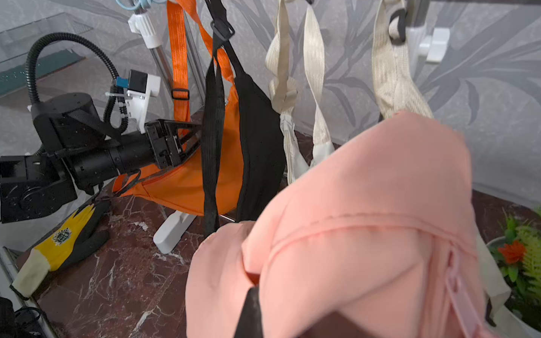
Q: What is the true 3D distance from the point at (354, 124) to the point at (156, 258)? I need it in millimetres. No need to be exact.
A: 595 mm
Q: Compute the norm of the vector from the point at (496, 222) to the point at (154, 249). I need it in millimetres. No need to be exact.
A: 737 mm
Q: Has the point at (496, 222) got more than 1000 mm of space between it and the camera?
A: no
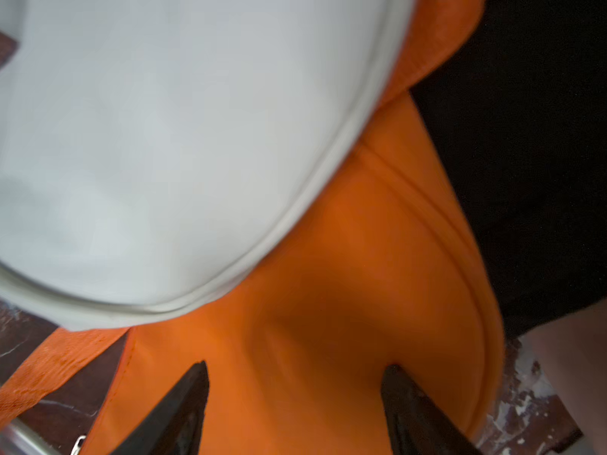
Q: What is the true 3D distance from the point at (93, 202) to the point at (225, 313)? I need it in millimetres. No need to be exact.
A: 64 mm
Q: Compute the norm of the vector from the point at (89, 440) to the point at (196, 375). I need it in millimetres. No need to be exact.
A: 151 mm
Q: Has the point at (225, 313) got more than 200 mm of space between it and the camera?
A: no
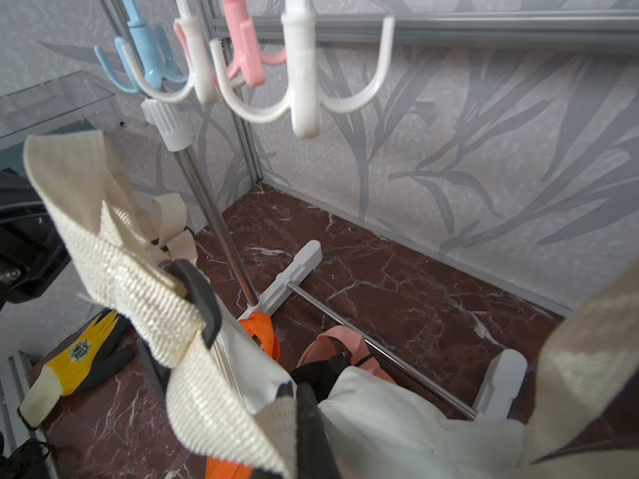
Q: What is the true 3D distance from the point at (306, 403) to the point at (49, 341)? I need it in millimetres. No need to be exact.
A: 825 mm
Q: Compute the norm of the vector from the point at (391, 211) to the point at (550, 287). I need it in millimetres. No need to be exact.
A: 314 mm
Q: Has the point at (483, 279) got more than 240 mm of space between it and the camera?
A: yes
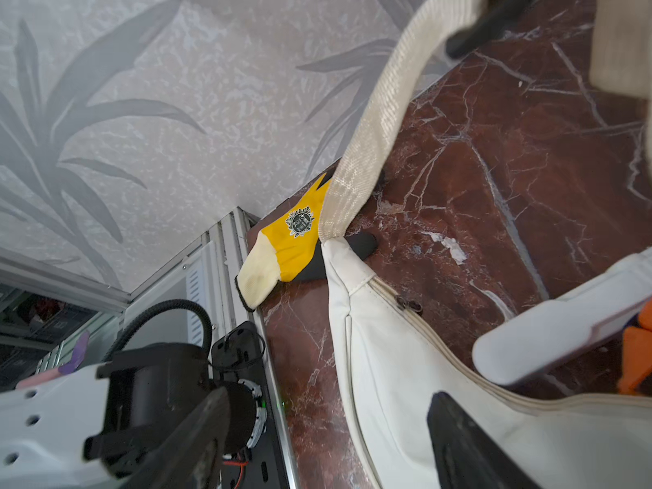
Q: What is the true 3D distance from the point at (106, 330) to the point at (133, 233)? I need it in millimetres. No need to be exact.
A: 203 mm
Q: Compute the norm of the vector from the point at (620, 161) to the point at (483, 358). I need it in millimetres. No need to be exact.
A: 213 mm
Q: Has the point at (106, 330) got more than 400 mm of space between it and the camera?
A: yes
